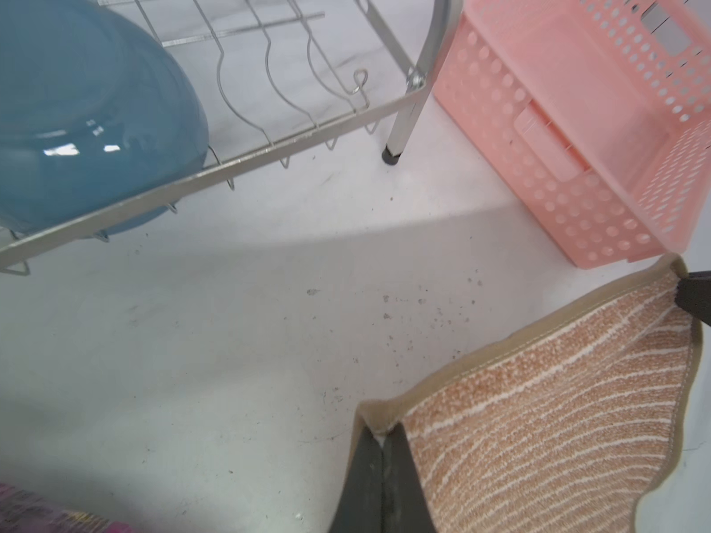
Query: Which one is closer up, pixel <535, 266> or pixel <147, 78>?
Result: pixel <147, 78>
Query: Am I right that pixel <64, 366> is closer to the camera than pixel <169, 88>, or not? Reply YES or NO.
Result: NO
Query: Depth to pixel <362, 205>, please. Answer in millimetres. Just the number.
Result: 243
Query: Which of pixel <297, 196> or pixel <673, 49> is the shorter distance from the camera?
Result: pixel <297, 196>
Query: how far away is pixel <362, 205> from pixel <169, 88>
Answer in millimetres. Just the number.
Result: 141
